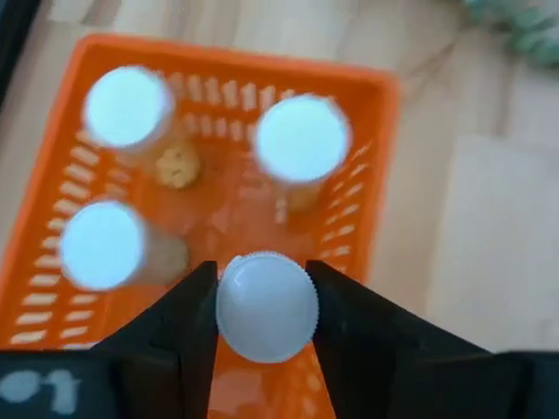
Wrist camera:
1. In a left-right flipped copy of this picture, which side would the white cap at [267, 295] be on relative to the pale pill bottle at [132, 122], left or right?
Left.
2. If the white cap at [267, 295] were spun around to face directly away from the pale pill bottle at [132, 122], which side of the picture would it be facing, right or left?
Right.
